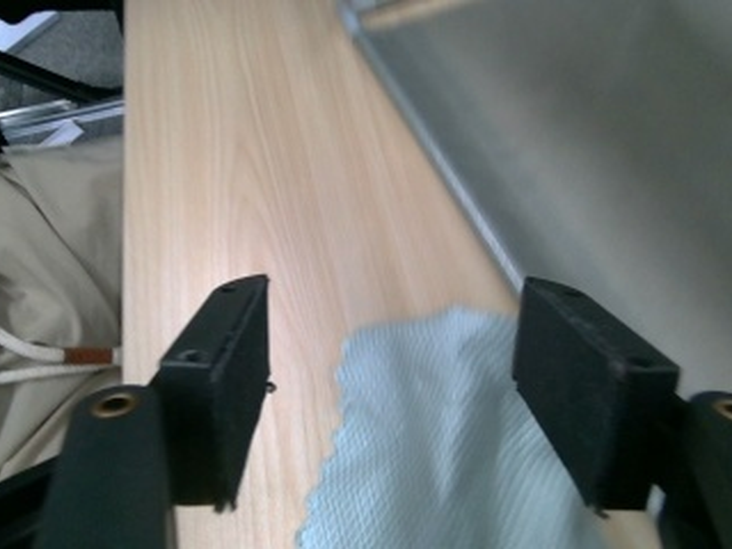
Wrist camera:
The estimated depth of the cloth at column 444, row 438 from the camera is 7 in.
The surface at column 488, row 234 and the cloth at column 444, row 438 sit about 4 in from each other.
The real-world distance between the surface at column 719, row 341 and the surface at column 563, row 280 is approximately 3 in.
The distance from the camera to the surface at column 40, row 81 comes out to 44 in.
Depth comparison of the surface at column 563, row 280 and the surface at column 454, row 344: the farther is the surface at column 563, row 280.
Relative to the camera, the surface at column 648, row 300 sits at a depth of 9 in.
